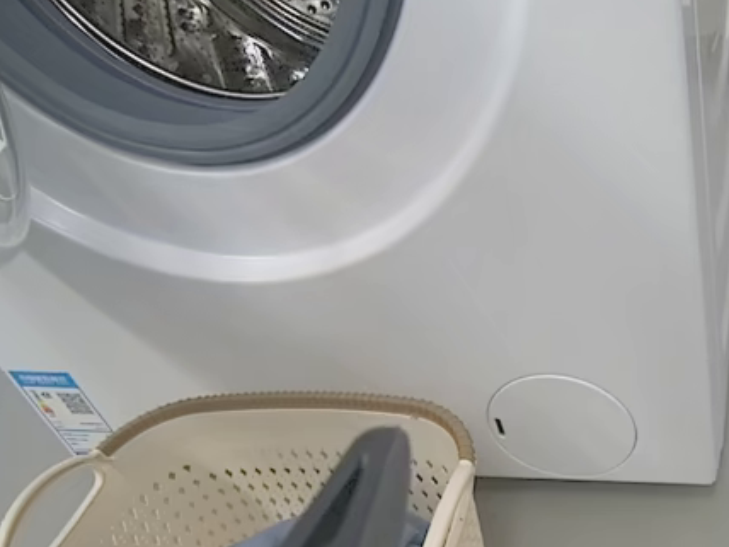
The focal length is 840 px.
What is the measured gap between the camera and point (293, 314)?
1.901ft

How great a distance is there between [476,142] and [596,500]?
289mm

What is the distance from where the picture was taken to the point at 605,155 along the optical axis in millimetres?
416

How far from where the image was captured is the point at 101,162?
1.913ft

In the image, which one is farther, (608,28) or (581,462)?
(581,462)

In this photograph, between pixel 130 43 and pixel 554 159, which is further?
pixel 130 43

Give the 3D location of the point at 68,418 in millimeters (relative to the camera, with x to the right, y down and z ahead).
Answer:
(-243, 123, 769)

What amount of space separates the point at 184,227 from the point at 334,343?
0.403 feet

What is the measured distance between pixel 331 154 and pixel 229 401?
0.21m

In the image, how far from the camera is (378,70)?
1.538 ft

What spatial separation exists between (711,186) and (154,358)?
0.42 metres

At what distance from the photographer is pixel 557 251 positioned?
0.47 meters

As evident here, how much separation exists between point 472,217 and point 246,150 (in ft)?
0.49

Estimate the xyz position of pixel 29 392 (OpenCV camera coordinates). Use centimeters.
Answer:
(-27.1, 10.0, 76.2)

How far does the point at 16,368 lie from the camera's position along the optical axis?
746 mm

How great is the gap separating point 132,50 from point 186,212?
0.11 m

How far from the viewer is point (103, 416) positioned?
74.2cm

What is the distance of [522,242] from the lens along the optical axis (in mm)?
472

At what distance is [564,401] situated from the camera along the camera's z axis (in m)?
0.53

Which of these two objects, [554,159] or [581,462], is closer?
[554,159]

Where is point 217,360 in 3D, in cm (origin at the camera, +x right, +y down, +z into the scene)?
(-10.3, 6.3, 63.9)
